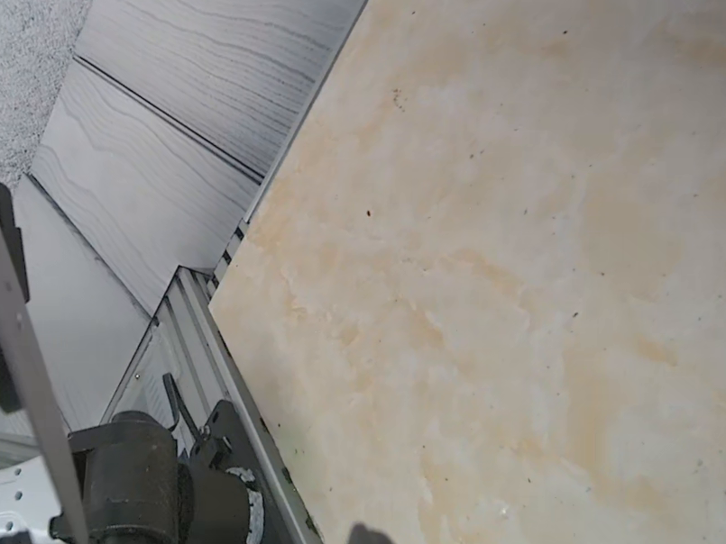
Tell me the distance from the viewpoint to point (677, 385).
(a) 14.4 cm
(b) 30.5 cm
b
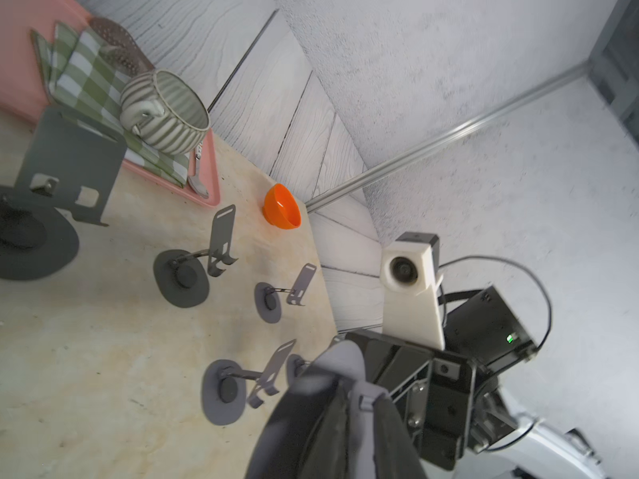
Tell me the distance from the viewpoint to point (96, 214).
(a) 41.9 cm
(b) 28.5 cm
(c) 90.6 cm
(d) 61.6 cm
b
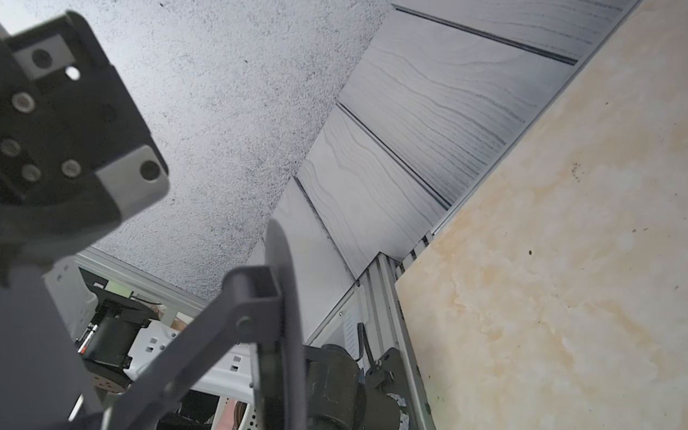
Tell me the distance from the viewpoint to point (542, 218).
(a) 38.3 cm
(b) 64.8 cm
a
